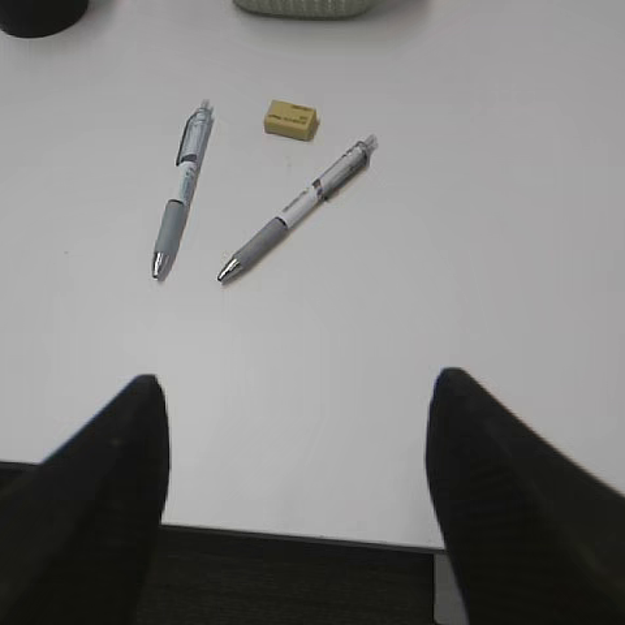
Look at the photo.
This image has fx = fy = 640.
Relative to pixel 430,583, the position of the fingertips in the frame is higher.
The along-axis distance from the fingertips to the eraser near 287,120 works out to 34.3 centimeters.
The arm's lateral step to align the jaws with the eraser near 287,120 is 0.2 centimeters to the left.
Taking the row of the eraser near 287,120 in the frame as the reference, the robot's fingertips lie below it.
